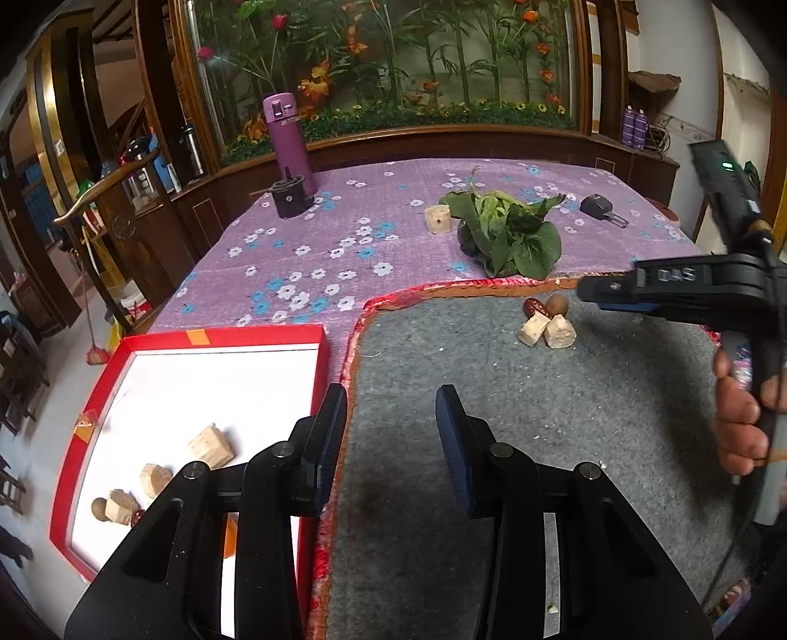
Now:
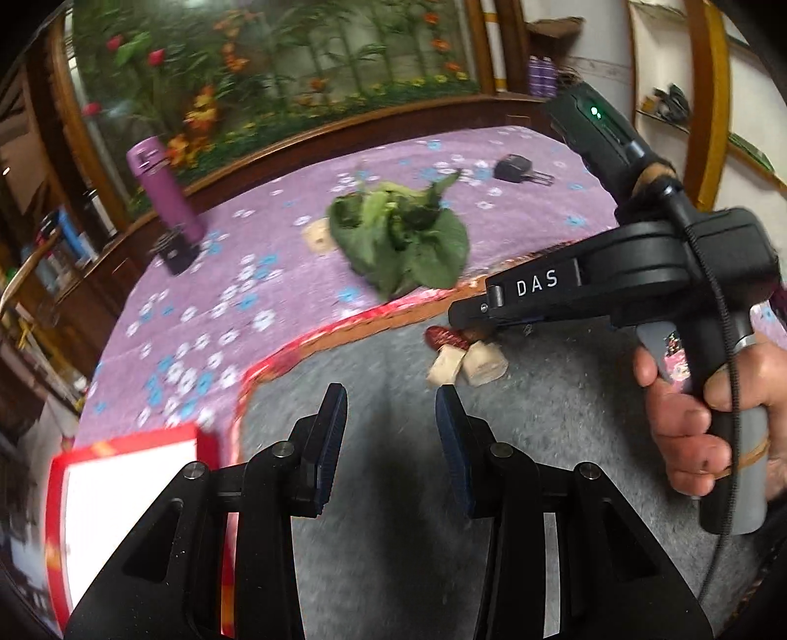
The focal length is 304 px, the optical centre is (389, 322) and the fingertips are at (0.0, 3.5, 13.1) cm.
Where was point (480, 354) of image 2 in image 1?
[561, 322]
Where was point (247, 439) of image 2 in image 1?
[366, 348]
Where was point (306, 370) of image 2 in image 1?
[427, 308]
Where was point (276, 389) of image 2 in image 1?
[400, 316]
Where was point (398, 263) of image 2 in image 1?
[506, 252]
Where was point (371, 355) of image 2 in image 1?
[479, 309]
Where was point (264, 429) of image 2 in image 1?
[385, 342]
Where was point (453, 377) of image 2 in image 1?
[538, 335]
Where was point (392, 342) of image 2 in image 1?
[495, 305]
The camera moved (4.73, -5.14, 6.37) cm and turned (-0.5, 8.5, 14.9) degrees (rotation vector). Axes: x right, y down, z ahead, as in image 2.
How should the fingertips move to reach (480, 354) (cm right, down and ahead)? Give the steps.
Match in image 1: (561, 322)
Lens distortion: too large to triangulate
Depth ≈ 16.8 cm
Right of the camera ≈ 5.2 cm
Down from the camera ≈ 1.9 cm
From the fingertips = (right, down, depth) - fingertips = (5.2, 1.9, 16.8) - (0.0, 3.5, 13.1) = (5.2, -1.6, 3.7) cm
Would the fingertips close on that exact spot? no
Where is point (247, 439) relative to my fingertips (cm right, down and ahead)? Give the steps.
Match in image 1: (366, 348)
Lens distortion: too large to triangulate
Depth ≈ 17.8 cm
Right of the camera ≈ -9.6 cm
Down from the camera ≈ 7.9 cm
From the fingertips = (right, down, depth) - fingertips = (-9.6, 7.9, 17.8) - (0.0, 3.5, 13.1) = (-9.6, 4.4, 4.7) cm
Would the fingertips close on that exact spot? no
